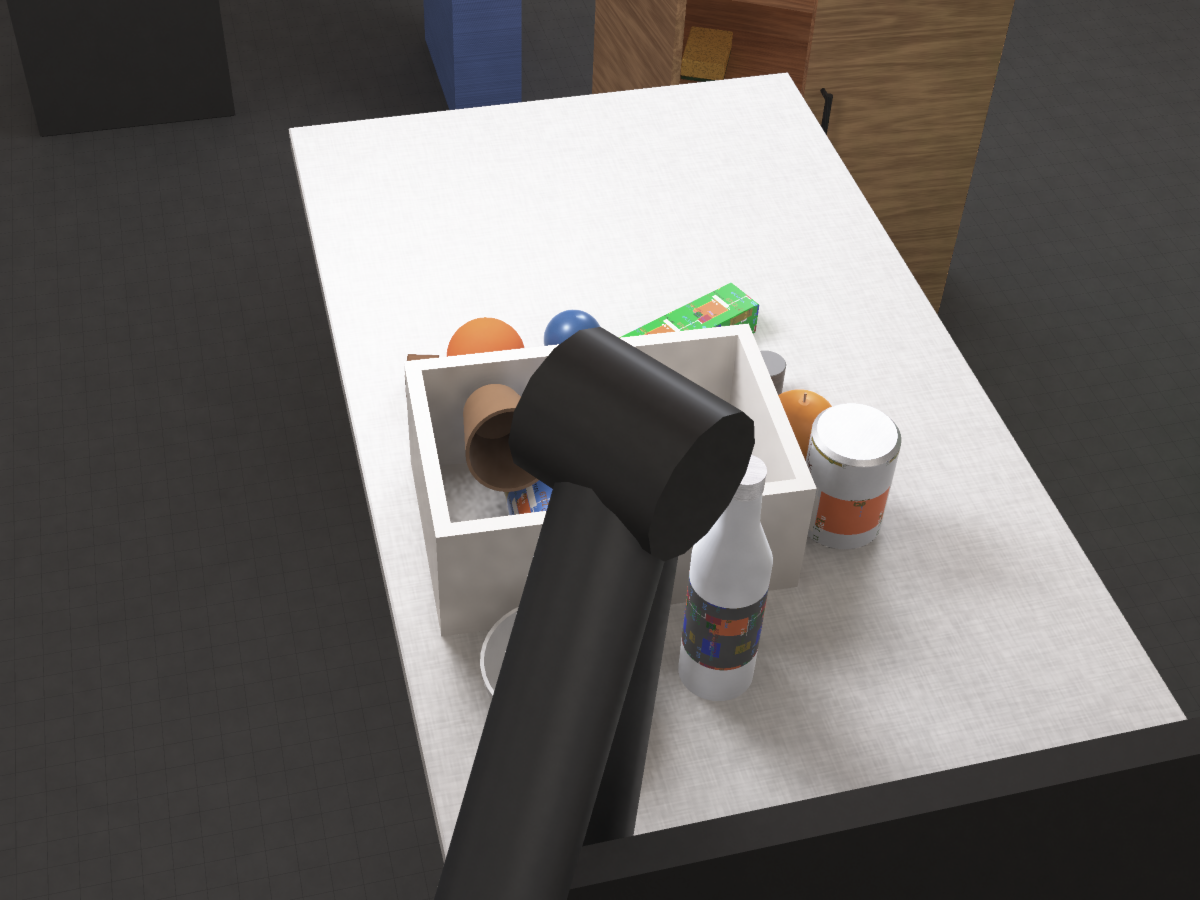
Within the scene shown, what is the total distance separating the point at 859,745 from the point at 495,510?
0.372 meters

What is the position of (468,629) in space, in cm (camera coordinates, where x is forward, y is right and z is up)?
(129.0, -10.6, -14.5)

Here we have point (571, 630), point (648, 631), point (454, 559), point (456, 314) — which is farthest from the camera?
point (456, 314)

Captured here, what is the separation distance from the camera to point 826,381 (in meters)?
1.521

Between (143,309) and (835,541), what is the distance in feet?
6.276

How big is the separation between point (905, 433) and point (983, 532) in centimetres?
13.1

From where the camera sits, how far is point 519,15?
10.548 ft

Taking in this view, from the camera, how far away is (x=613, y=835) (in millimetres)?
836

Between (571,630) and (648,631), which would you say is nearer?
(571,630)

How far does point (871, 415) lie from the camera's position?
1330 millimetres

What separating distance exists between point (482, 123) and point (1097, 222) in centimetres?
182.6

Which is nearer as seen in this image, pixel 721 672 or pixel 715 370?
pixel 721 672

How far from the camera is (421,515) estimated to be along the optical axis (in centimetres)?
135.9

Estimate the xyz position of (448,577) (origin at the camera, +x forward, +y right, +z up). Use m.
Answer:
(1.239, -0.117, -0.099)

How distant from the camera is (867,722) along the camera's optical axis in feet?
4.087

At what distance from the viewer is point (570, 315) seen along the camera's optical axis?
4.881ft

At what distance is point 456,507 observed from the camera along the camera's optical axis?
4.543 ft
